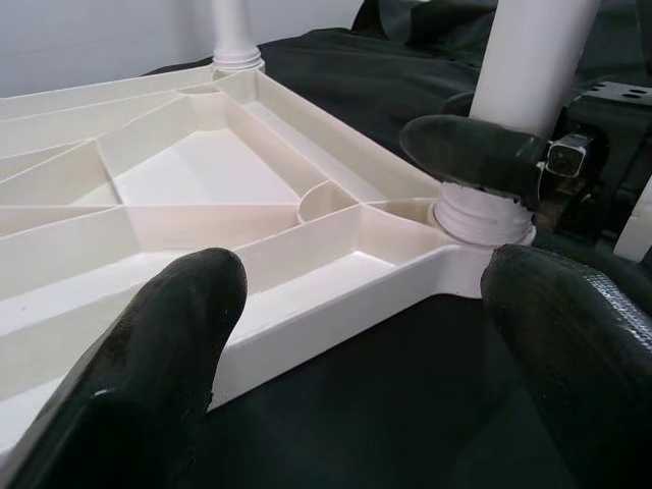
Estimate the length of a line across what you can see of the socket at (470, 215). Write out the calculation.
Actual size ≈ 4.9 cm
Edges: (432, 206), (533, 232)
Size in the image = √((533 - 432)² + (232 - 206)²) = 104 px
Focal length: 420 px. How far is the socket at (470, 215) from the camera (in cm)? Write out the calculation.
Depth = focal length · actual size / size in the image = 420 · 4.9 / 104 = 19.8 cm
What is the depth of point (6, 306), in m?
0.19
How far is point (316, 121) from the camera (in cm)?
31.7
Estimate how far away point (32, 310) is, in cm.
19.2
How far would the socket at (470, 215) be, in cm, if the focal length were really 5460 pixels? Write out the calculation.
Depth = focal length · actual size / size in the image = 5460 · 4.9 / 104 = 257.3 cm
